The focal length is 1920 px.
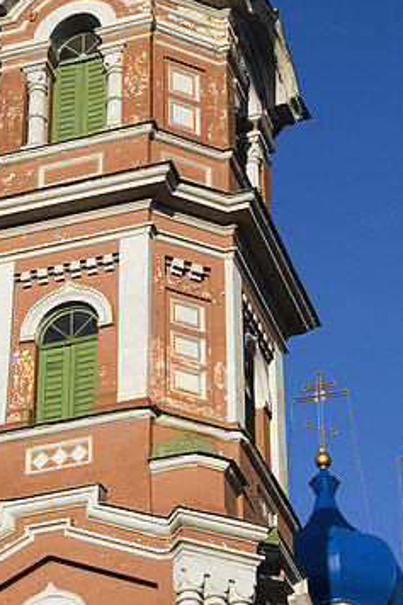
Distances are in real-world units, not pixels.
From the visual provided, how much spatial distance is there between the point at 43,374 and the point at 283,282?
3173mm

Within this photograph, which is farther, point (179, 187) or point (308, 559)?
point (308, 559)

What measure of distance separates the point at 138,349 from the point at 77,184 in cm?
205

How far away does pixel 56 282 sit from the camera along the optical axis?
63.0 feet

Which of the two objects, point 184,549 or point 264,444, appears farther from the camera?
point 264,444

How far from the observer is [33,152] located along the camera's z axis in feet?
66.2

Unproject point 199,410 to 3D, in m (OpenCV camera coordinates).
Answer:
(-0.02, 1.03, 18.36)

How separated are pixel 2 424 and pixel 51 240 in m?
2.13

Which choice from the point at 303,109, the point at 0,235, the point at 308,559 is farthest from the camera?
the point at 308,559

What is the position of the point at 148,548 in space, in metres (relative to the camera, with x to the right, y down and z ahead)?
(-0.46, 2.17, 16.84)

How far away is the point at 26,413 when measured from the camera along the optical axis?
1843 cm

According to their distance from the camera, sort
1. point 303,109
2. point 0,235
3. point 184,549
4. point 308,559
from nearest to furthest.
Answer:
point 184,549
point 0,235
point 303,109
point 308,559

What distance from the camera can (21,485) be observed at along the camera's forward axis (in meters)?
18.0

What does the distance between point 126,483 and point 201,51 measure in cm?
575

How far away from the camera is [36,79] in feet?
68.7

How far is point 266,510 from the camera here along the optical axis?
1903 centimetres

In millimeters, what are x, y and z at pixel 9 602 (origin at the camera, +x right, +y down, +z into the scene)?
(-1736, 2711, 17230)

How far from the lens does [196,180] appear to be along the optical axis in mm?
19992

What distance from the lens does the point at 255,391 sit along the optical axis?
1989 centimetres

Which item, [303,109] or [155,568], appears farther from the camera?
[303,109]

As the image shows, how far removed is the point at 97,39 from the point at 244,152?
2.14 meters

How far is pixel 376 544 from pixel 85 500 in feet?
45.5

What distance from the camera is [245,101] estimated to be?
22.1 m
